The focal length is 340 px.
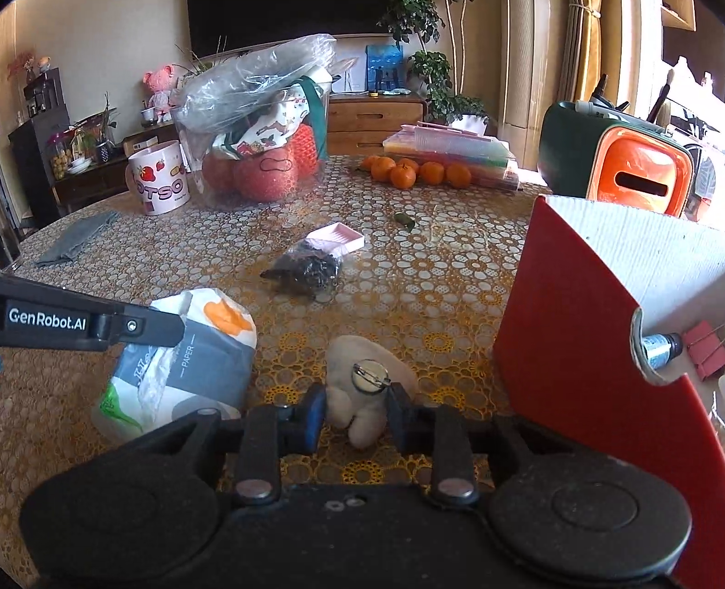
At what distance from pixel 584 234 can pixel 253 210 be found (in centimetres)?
35.7

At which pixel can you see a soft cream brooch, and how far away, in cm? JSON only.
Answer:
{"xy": [364, 387], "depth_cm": 13.4}

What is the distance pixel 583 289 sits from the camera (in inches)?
4.39

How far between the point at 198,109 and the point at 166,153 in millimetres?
86

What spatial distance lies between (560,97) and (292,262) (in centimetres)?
154.4

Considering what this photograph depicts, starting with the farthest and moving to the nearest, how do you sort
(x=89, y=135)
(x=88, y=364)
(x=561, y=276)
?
(x=89, y=135) → (x=88, y=364) → (x=561, y=276)

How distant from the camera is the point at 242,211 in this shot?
39.8 centimetres

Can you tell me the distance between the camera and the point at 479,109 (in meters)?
1.390

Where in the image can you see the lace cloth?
(410, 290)

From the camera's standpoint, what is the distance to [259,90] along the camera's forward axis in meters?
0.344

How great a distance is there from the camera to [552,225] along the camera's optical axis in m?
0.134

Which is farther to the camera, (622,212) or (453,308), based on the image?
(453,308)

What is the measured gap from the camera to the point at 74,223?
1.398ft

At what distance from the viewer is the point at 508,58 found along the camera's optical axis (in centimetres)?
121.3

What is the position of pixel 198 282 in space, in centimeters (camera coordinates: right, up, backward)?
(-14.7, 1.2, -28.3)

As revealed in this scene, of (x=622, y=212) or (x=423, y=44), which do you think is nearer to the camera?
(x=622, y=212)

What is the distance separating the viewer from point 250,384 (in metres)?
0.195

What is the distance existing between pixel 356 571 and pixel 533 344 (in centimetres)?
14.5

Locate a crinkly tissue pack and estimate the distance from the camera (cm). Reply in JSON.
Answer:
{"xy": [180, 364], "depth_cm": 15.6}

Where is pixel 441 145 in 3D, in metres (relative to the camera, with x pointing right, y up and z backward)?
(0.113, 0.216, -0.452)
